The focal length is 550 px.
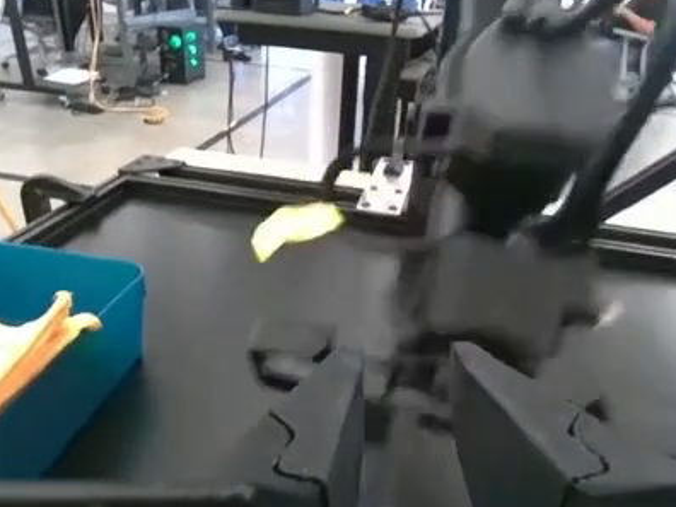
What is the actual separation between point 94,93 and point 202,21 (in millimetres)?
1385

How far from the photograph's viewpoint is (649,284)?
54.3cm

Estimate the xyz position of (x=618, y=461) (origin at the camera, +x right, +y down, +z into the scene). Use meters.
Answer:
(0.031, 0.023, 0.059)

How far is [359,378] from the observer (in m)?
0.087

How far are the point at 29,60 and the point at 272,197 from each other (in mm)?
4828

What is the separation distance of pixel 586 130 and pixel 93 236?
0.508 m

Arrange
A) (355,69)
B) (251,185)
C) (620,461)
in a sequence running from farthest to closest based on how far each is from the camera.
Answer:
1. (355,69)
2. (251,185)
3. (620,461)

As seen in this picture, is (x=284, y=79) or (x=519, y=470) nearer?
(x=519, y=470)

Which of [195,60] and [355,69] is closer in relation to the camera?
[355,69]

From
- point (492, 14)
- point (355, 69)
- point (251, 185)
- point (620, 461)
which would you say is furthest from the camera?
point (355, 69)

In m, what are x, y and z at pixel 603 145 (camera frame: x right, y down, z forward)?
(0.098, -0.039, 0.200)

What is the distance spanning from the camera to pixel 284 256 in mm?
557

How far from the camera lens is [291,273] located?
0.526 metres

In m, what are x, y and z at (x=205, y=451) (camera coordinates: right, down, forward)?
(-0.080, 0.120, 0.333)

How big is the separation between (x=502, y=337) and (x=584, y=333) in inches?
12.37

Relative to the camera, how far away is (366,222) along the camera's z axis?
629mm

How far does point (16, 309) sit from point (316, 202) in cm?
33.6

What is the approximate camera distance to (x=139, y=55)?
15.983 feet

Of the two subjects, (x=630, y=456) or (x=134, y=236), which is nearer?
(x=630, y=456)

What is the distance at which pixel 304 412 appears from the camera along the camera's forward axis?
2.93 inches

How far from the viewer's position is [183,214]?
63.2 cm

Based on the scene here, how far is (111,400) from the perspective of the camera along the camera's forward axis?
36.8 centimetres

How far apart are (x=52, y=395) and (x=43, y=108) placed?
4.535 meters
